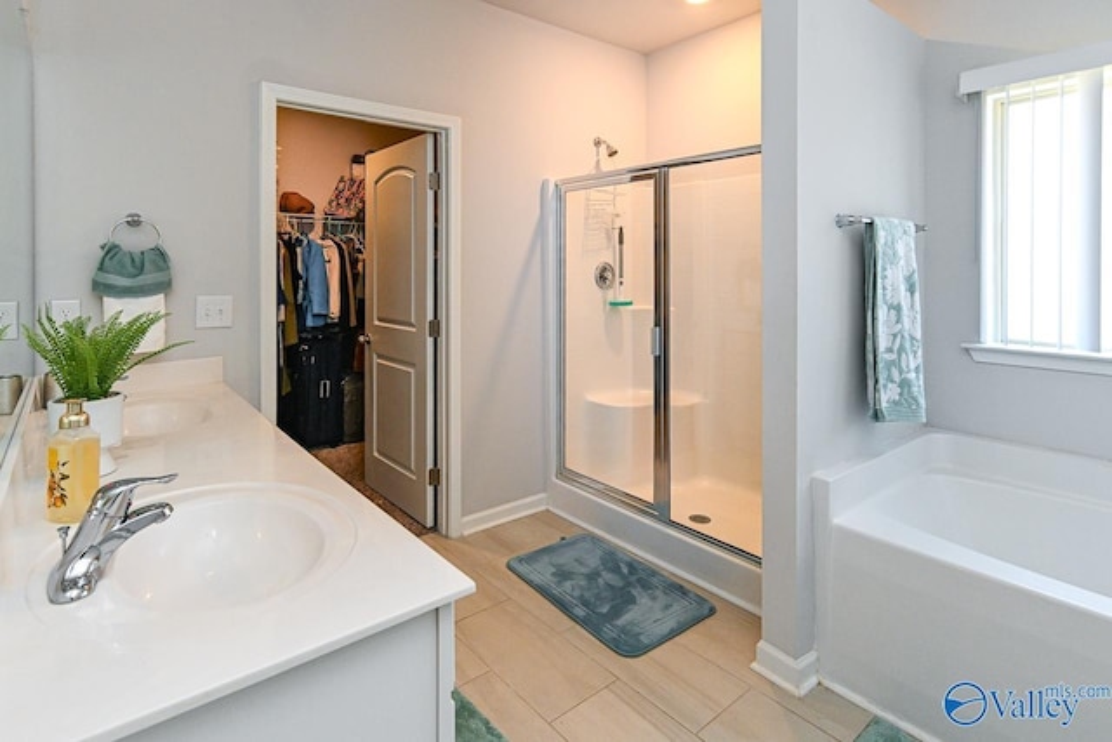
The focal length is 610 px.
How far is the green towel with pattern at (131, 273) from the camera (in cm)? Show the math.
Edges: (92, 276), (172, 276)
True size ≈ 27.6 cm
Apparent size = 172 − 92 = 80 px
Distance = focal length × true size ÷ apparent size = 610 × 27.6 ÷ 80 = 210.4 cm
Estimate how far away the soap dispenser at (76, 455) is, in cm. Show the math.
Edges: (75, 399), (71, 525)
True size ≈ 22.1 cm
Apparent size = √((75 − 71)² + (525 − 399)²) = 126 px
Distance = focal length × true size ÷ apparent size = 610 × 22.1 ÷ 126 = 107.0 cm
